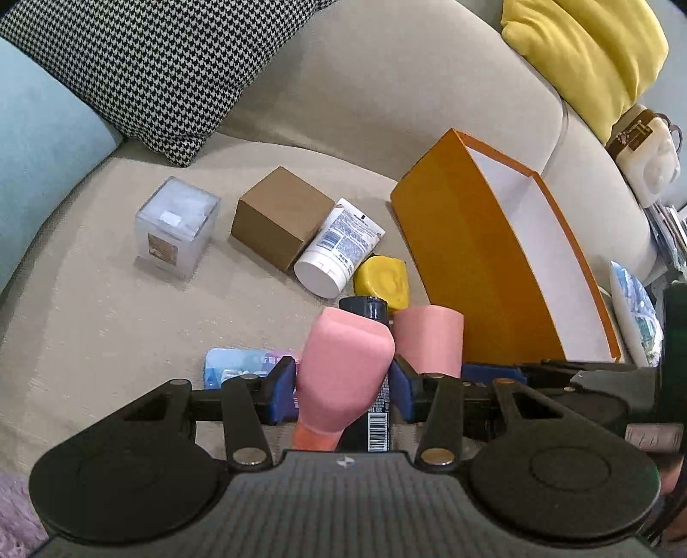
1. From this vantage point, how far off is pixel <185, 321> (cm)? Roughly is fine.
About 20 cm.
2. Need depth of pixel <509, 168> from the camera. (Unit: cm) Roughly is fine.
The depth is 36 cm.
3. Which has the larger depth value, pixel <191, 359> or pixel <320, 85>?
Pixel <320, 85> is the farther one.
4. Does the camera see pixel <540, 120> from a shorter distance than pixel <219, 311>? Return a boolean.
False
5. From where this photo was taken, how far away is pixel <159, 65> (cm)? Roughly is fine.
Maybe 18 cm.
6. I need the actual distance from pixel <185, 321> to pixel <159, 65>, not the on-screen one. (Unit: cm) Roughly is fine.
I get 22 cm.
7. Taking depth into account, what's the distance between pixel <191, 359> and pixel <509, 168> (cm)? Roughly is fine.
Around 42 cm, point to point.
